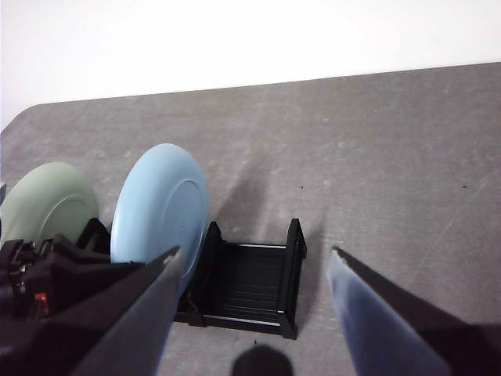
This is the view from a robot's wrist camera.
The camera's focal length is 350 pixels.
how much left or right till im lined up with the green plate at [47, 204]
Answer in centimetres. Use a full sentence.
The sideways correction needed to align the end effector with the green plate at [47, 204] is 24.3 centimetres left.
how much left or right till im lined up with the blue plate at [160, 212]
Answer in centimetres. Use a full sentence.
The sideways correction needed to align the end effector with the blue plate at [160, 212] is 8.7 centimetres left.
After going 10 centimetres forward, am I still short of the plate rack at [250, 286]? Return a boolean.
true
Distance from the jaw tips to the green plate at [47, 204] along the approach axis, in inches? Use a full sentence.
Looking down the gripper's axis, the fingertips are behind the green plate at [47, 204] by 10.4 inches.
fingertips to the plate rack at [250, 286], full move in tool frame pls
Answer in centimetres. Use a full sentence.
The fingertips will meet the plate rack at [250, 286] after a gripper-frame move of 0.7 centimetres left, 21.6 centimetres down and 26.8 centimetres forward.
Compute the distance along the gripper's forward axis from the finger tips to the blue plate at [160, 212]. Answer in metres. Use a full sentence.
The approach-axis offset between the TCP and the blue plate at [160, 212] is 0.177 metres.
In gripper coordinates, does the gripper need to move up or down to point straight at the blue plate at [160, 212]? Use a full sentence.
For pointing at the blue plate at [160, 212], the required vertical shift in gripper coordinates is down.
